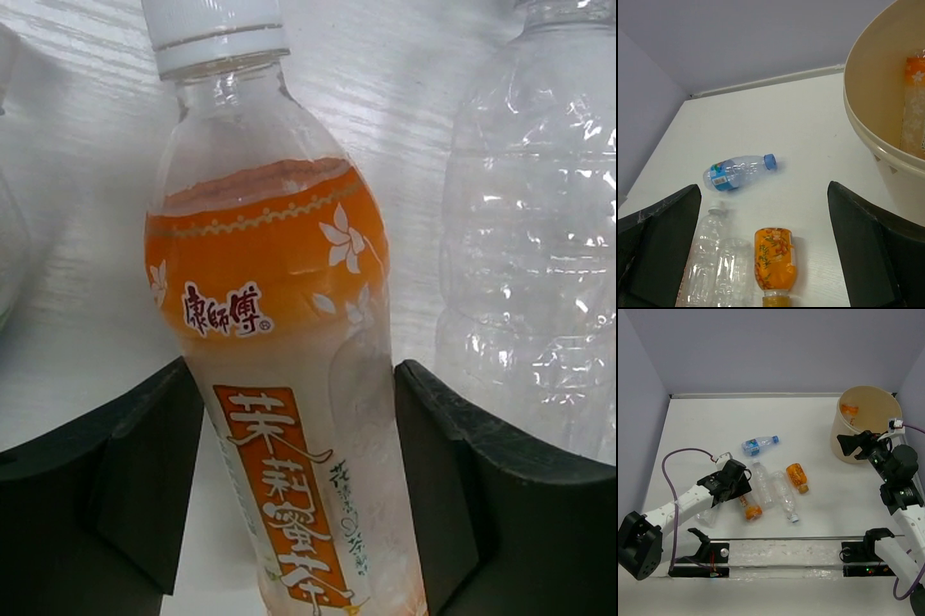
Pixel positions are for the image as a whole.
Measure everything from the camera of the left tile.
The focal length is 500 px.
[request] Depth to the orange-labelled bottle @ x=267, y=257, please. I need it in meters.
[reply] 0.105 meters
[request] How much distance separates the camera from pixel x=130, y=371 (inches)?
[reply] 6.8 inches
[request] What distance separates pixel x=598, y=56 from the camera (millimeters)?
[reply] 148 millimeters
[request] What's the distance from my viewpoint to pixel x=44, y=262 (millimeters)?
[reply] 156 millimeters
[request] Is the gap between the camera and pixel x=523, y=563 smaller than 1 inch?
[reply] no
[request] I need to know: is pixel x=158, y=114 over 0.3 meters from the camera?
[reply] no
